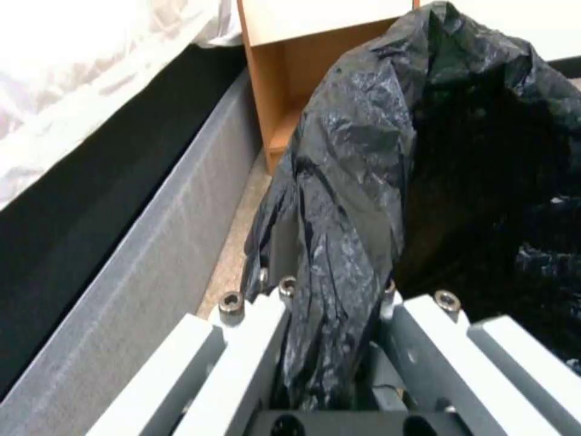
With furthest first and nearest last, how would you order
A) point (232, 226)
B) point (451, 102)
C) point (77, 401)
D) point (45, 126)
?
1. point (232, 226)
2. point (77, 401)
3. point (45, 126)
4. point (451, 102)

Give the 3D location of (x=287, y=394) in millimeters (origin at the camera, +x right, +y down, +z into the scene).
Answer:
(-1, 37, 81)

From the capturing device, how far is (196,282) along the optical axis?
22.90 inches

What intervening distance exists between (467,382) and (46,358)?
1.419 feet

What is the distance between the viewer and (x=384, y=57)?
4.88 inches

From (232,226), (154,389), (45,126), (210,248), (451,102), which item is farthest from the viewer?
(232,226)

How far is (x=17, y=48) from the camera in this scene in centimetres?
27.1

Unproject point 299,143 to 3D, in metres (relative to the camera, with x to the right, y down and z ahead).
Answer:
(0.004, -0.022, 0.118)

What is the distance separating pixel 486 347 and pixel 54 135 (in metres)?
0.397

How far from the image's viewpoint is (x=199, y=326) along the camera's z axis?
0.083m

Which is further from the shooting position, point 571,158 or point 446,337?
point 571,158

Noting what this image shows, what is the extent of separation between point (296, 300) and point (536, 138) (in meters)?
0.160

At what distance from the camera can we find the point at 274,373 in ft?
0.270

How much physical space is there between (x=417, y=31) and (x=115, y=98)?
1.304 feet

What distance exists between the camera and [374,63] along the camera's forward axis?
12.2 centimetres

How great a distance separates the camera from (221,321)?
0.091 m

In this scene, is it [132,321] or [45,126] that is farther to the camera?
[132,321]

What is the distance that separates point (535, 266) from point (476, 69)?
11.6cm

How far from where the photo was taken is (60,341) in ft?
1.152

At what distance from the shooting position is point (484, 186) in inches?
7.16

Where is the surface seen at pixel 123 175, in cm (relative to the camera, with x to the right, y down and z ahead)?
(-26.0, -4.8, 46.3)

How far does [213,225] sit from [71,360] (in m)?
0.337
